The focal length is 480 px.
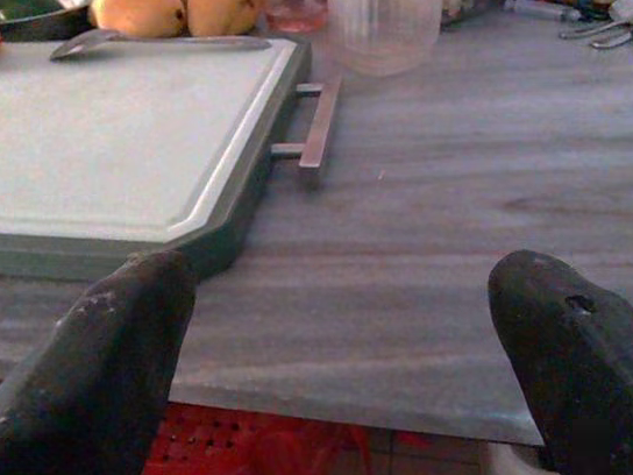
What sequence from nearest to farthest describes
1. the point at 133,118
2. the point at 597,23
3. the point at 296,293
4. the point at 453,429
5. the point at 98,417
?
the point at 98,417, the point at 453,429, the point at 296,293, the point at 133,118, the point at 597,23

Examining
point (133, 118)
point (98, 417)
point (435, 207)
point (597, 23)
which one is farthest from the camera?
point (597, 23)

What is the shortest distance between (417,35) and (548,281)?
0.342 meters

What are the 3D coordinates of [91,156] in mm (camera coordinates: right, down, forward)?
(-119, -43, 250)

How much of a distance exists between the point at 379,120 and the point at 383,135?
0.074 ft

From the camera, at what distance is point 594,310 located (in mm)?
71

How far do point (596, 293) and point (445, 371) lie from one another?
3.64 inches

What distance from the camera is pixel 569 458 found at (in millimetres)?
70

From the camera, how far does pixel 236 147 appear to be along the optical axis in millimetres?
250

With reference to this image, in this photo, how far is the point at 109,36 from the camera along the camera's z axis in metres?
0.405

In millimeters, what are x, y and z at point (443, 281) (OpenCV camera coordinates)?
(52, 18, 195)

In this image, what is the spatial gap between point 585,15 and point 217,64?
14.18 inches

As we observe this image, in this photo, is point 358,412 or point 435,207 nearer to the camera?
point 358,412

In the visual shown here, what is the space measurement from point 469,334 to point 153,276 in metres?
0.126

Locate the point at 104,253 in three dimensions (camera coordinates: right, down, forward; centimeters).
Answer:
(-8.7, 0.6, 19.3)

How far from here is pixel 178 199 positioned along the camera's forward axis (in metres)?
0.214

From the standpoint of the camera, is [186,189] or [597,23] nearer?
[186,189]

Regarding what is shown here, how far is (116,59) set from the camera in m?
0.373

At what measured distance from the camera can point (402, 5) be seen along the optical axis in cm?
35.7

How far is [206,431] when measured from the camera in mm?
420

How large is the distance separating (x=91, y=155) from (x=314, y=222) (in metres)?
0.126

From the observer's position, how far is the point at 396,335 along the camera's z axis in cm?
17.3

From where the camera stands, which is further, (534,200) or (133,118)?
(133,118)
